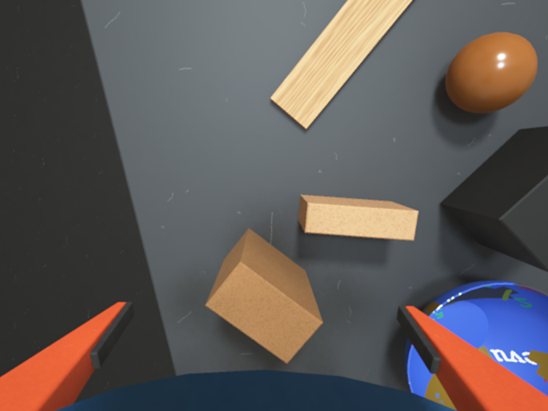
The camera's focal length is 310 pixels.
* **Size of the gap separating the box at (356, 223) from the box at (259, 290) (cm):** 2.6
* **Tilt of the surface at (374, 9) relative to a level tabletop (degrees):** 0
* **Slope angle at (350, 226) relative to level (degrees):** 0
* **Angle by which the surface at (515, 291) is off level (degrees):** 56
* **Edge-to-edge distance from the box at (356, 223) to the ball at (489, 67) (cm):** 6.7
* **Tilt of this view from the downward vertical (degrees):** 9
